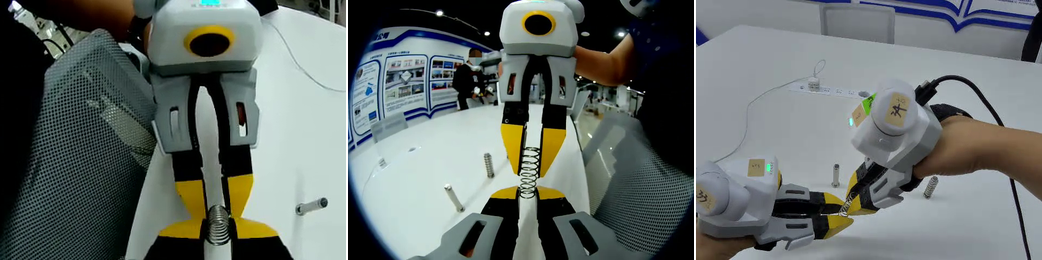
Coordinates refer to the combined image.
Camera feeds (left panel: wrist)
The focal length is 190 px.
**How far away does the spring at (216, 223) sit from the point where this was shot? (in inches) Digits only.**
4.3

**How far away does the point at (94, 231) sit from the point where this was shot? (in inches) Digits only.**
8.2

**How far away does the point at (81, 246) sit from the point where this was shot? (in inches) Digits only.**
7.5

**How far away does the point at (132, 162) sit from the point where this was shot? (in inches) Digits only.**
10.6

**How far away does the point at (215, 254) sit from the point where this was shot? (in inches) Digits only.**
7.2

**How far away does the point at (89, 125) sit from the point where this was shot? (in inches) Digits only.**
8.4

